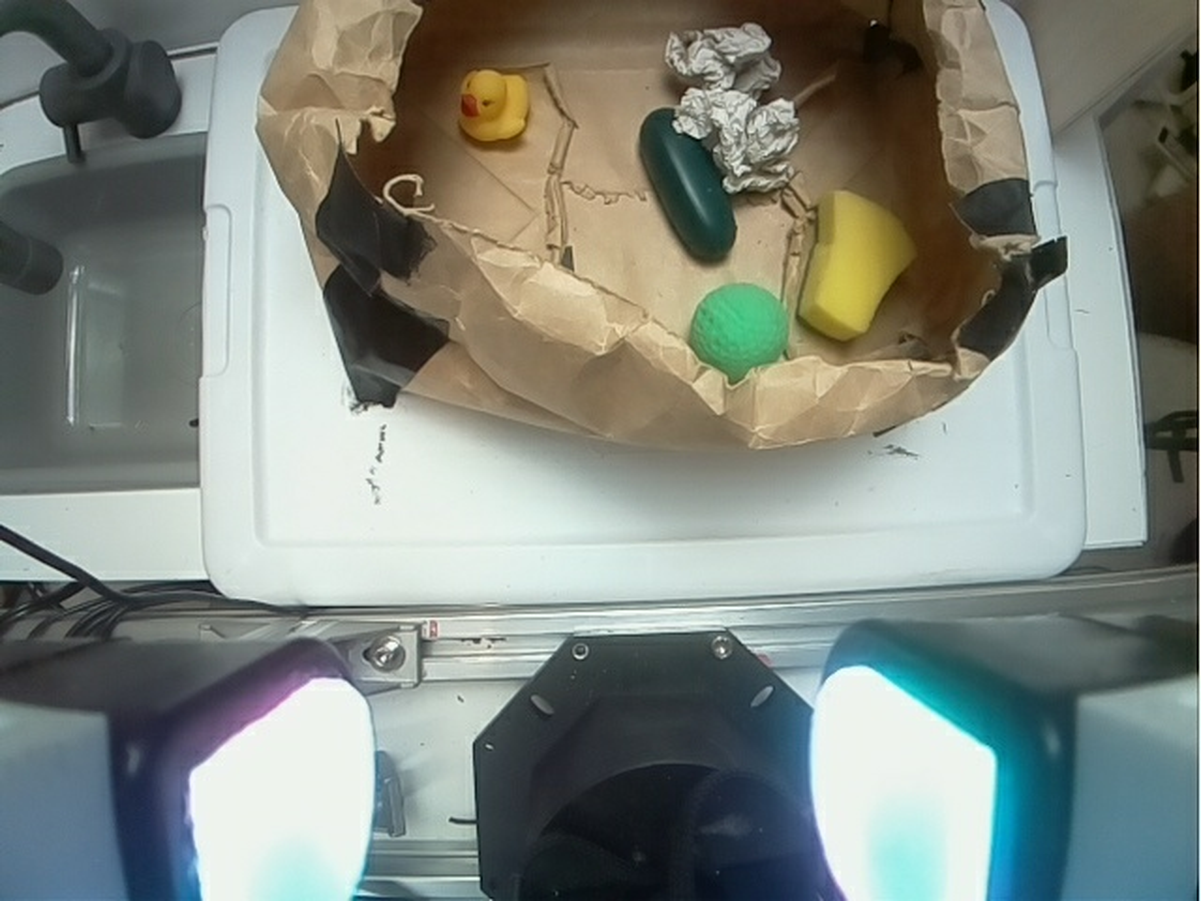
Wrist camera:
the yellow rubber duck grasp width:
1.2 inches
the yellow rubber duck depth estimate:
10.5 inches
